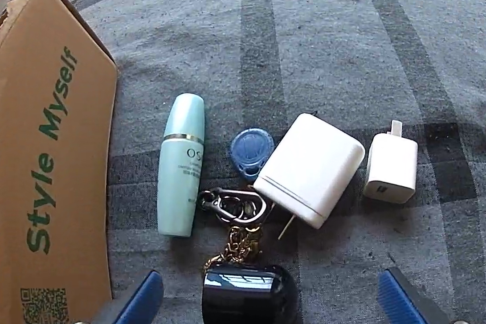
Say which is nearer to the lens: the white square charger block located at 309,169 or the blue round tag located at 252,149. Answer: The white square charger block
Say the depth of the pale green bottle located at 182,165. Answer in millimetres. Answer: About 145 millimetres
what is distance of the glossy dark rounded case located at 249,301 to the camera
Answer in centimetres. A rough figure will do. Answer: About 11 centimetres
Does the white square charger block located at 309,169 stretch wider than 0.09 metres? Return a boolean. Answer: False
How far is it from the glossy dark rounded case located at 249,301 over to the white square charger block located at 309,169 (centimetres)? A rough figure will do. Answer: About 7 centimetres
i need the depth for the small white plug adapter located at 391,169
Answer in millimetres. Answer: About 131 millimetres
